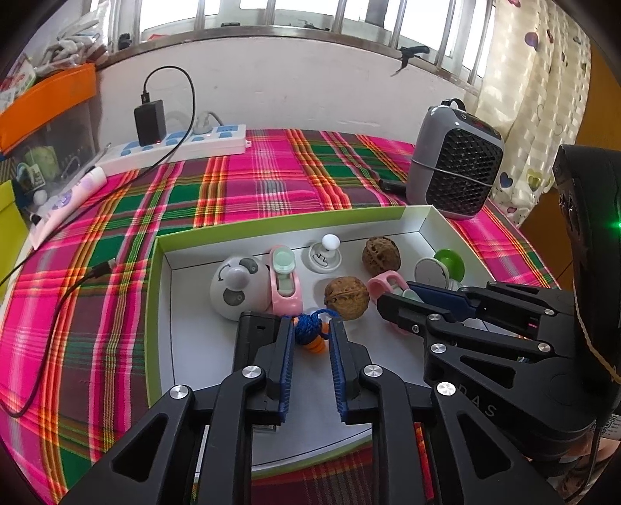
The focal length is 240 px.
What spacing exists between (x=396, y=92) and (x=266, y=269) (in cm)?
53.7

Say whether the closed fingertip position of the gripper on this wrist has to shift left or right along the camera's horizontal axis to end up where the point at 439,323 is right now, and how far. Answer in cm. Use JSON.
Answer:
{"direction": "right", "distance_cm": 6.5}

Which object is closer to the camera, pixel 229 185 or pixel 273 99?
pixel 229 185

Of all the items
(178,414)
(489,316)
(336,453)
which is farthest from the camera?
(489,316)

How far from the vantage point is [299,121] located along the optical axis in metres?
0.449

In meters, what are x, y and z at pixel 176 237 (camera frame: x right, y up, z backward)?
(-0.090, 0.018, -0.142)

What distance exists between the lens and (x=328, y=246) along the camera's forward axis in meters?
0.158

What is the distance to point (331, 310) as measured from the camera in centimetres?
14.0

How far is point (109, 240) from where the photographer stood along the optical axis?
0.566 feet

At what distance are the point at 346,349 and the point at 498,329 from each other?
15.7 cm

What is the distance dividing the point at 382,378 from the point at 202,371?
102mm

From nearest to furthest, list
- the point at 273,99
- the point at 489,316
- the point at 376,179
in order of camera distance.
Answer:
the point at 489,316 → the point at 376,179 → the point at 273,99

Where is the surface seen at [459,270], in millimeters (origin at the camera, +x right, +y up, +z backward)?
(120, -5, -165)

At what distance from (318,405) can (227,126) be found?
388 millimetres

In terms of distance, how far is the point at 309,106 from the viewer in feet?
1.407

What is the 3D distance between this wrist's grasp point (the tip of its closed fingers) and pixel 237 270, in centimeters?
5.5

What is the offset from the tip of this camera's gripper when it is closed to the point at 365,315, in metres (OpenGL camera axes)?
(0.039, -0.001, -0.029)

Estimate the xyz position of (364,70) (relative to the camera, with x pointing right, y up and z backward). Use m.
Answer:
(0.116, 0.416, -0.379)

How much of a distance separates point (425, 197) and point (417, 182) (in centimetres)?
1.9

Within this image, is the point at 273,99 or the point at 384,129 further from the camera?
the point at 384,129

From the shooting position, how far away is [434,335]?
10.3 cm

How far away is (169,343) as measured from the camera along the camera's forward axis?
12.3 cm

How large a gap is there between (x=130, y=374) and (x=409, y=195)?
30.8cm

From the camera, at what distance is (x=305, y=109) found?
17.02 inches

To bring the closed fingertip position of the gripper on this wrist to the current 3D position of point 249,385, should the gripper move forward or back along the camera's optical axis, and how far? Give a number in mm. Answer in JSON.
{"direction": "back", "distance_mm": 59}

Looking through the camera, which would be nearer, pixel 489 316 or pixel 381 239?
pixel 489 316

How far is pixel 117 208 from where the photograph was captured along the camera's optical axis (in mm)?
205
